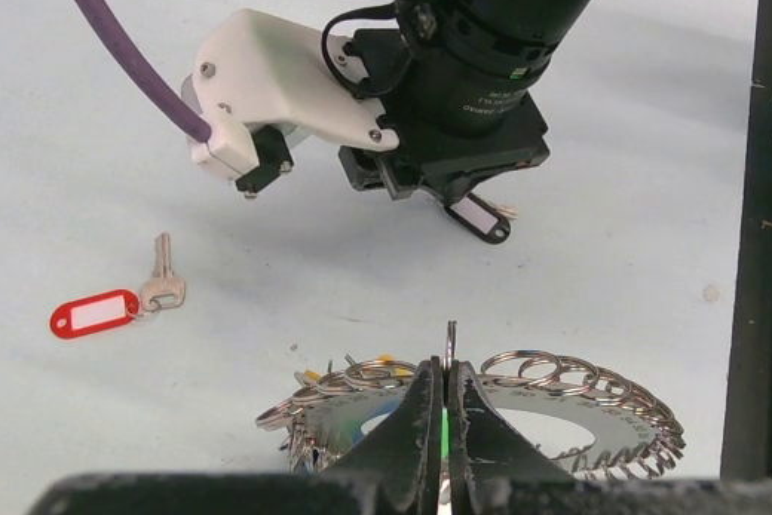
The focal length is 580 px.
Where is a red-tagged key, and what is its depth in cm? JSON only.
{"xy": [112, 309], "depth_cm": 33.1}
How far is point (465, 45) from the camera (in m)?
0.213
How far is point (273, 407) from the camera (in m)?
0.316
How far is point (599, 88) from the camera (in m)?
0.432
